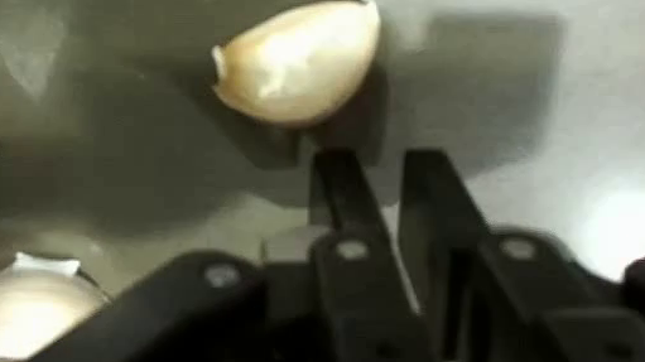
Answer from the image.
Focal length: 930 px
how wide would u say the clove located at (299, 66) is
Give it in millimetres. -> About 22 millimetres, judging by the image.
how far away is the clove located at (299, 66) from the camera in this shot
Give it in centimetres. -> I'd estimate 16.5 centimetres.
